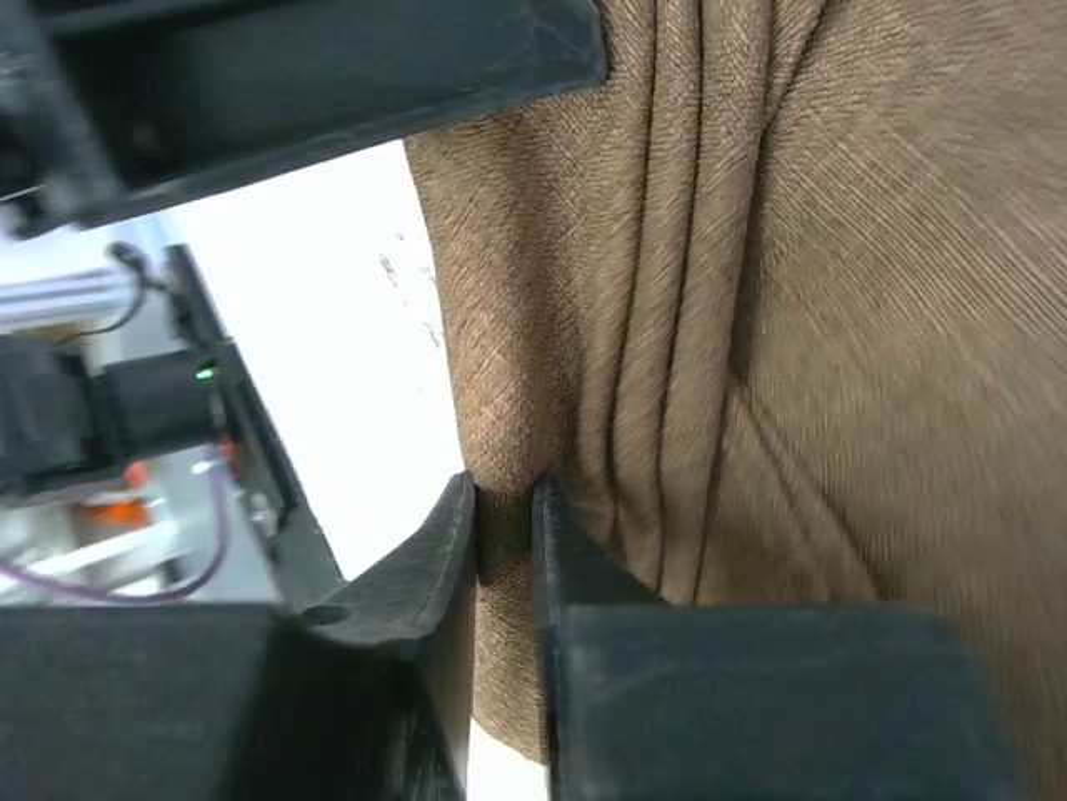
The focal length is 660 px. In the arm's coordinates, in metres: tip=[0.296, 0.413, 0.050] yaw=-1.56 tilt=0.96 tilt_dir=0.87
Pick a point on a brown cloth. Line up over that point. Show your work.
Brown cloth: pixel (754, 276)
Spot straight below the gripper: (594, 457)
Gap right in the image ≈ 0.042 m
Gap up in the image ≈ 0.050 m
Image right, in the arm's axes = (cos(yaw), sin(yaw)) = (cos(-1.56), sin(-1.56)) = (0.011, -1.000)
Image up, in the arm's axes = (-sin(yaw), cos(yaw)) = (1.000, 0.011)
Move = gap right × image right + gap up × image up = 0.042 × (0.011, -1.000) + 0.050 × (1.000, 0.011) = (0.050, -0.041) m
Target = tip + move = (0.296, 0.413) + (0.050, -0.041) = (0.346, 0.372) m
Length of the move = √(0.050² + (-0.041)²) = 0.065 m
Lined up before moving (within 0.02 m)? 0.065 ≥ 0.02, so no
